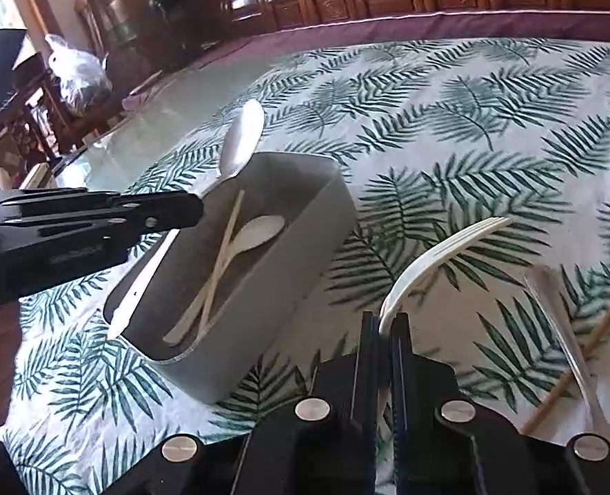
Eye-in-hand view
Point 165,310 is how far from the camera? A rough figure will do.
0.34 m from the camera.
Quick one: depth of point 23,227? A rough figure will do.
Its depth is about 0.15 m.
Estimate depth: point 473,440. A rough figure will do.
Close to 0.07 m.
Need the closer of point 580,25 and point 489,240 to the camera.
Point 489,240 is nearer the lens.
please estimate depth for point 192,420
A rough figure will do.
Close to 0.27 m.
In this picture, how far from the camera is point 205,286? A rough figure will do.
Roughly 0.34 m.
how far is point 489,240 from point 205,286 in real life
A rough figure will do.
Roughly 0.22 m in a straight line.
What's the straight distance from point 473,440 over to point 580,25? A rough figure will do.
The distance is about 1.06 m.
